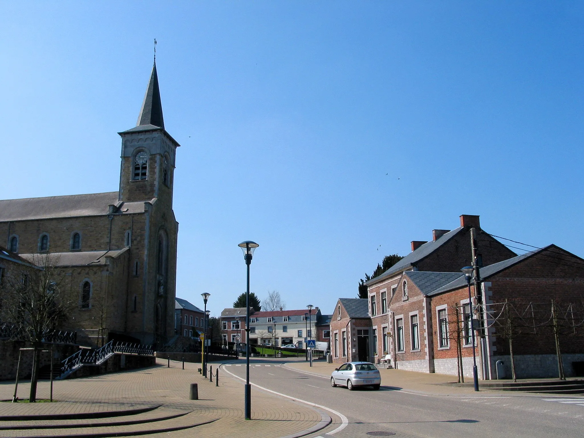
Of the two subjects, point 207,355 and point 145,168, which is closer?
point 207,355

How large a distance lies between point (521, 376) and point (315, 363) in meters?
29.5

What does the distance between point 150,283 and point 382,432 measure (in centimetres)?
4230

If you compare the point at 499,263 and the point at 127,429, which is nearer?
the point at 127,429

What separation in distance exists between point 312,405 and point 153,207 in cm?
3911

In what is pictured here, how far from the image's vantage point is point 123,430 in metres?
11.4

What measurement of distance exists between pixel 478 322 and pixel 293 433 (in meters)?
15.0

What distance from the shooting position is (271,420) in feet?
42.2

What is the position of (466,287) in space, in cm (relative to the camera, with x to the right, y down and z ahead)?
(872, 343, 2562)

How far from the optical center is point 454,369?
88.9 ft

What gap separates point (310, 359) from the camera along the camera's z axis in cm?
4403

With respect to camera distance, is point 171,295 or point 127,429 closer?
point 127,429

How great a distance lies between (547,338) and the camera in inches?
972

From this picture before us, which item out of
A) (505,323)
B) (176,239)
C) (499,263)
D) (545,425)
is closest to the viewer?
(545,425)

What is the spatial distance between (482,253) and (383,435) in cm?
3053

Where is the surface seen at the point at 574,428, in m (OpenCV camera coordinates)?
(6.01, 4.46, 10.92)

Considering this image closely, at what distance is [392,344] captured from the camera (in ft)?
119

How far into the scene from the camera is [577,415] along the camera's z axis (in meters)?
12.8

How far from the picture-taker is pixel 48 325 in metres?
23.0

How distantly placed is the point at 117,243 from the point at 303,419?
42.0 metres

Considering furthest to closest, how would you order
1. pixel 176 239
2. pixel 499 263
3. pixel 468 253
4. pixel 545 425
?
pixel 176 239 → pixel 468 253 → pixel 499 263 → pixel 545 425

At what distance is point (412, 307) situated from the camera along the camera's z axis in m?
32.6

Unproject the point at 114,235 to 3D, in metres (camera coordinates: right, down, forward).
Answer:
(-17.76, 1.69, 51.19)
